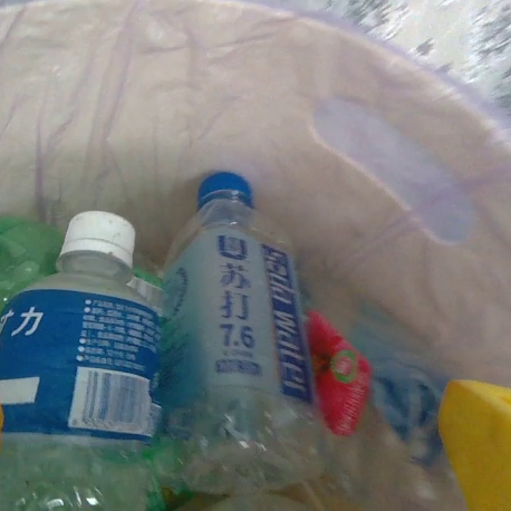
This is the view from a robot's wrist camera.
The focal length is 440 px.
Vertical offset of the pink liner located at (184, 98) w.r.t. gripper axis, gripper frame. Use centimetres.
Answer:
4.2 up
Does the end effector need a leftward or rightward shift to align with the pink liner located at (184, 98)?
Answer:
left
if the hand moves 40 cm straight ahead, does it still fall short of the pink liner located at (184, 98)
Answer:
No.
